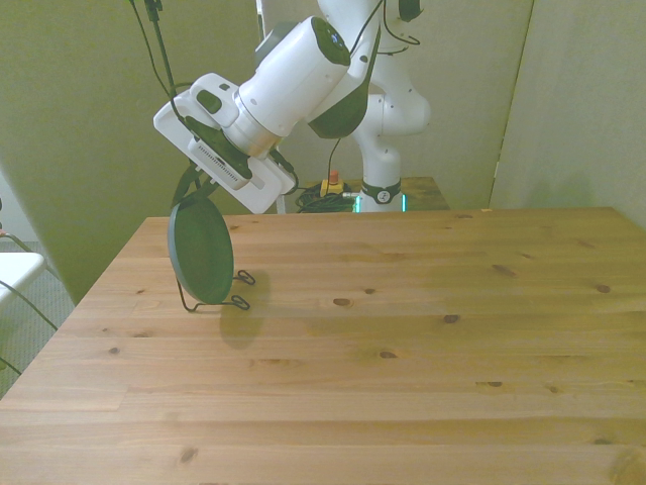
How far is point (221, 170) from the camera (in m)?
0.567
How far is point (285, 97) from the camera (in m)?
0.476
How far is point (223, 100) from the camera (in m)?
0.497
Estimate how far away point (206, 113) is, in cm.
51.4
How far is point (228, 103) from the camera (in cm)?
49.6
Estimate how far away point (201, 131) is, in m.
0.541
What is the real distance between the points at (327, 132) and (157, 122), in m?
0.238
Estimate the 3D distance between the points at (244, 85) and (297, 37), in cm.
9.1
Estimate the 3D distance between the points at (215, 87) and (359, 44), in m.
0.274
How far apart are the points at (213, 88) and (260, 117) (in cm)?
7.4
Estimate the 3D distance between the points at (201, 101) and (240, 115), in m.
0.054
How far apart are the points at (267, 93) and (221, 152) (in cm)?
11.7
